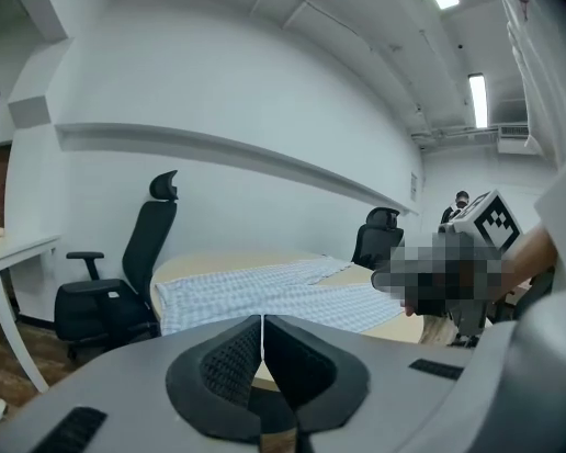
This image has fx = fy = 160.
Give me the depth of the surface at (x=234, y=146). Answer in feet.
Approximately 4 feet.

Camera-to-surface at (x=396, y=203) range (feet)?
Approximately 9 feet.

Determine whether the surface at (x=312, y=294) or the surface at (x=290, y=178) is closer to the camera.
The surface at (x=312, y=294).

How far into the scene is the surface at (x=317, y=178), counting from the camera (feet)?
Approximately 6 feet.

